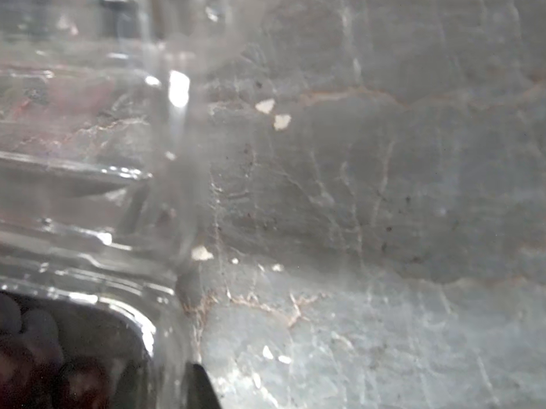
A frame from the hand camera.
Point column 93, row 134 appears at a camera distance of 136 mm.
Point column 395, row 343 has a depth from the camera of 143 mm.
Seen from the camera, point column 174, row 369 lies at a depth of 143 mm.
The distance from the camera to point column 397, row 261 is 141 mm.
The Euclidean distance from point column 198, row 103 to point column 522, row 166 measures 99 mm.
